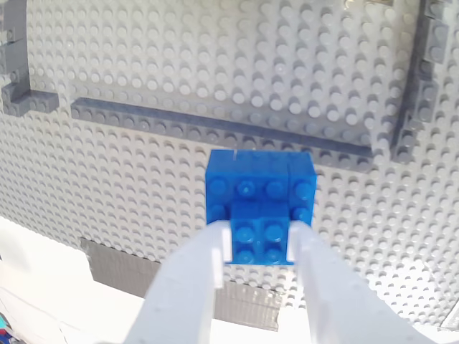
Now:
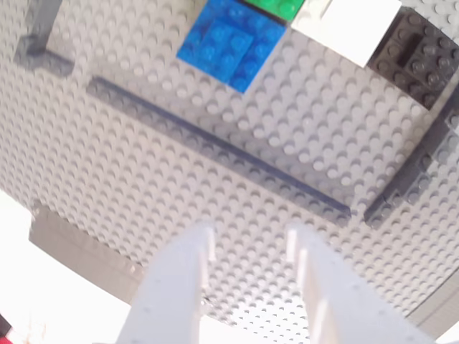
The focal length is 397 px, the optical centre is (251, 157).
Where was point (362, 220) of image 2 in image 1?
[391, 158]
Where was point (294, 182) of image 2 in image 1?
[295, 138]
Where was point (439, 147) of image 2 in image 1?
[428, 44]
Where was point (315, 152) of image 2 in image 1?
[306, 98]
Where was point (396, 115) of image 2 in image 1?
[371, 27]
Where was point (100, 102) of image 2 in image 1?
[93, 125]
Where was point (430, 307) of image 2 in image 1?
out of view
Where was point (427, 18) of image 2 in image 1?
out of view
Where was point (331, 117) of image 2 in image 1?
[305, 56]
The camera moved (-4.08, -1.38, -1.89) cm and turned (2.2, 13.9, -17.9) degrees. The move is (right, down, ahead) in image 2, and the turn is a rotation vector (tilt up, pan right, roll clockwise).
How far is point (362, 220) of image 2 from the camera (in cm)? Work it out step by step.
In image 1: (391, 158)
Lens distortion: too large to triangulate
Depth by eye ≈ 19.4 cm
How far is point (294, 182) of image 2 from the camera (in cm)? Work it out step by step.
In image 1: (295, 138)
Lens distortion: small
Without the rotation = (295, 138) rotated by (-2.2, -13.9, 17.9) degrees = (201, 153)
Disparity in x = 201 - 294 = -93 px
Pixels from centre = 201 - 251 = -50 px
Depth = (focal length × move right - pixels from centre × move ahead) / disparity = (397 × (-4.08) - (-50) × (-1.89)) / (-93) = (-1619.76 - 94.5) / (-93) = -1714.26 / (-93) = 18.4 cm
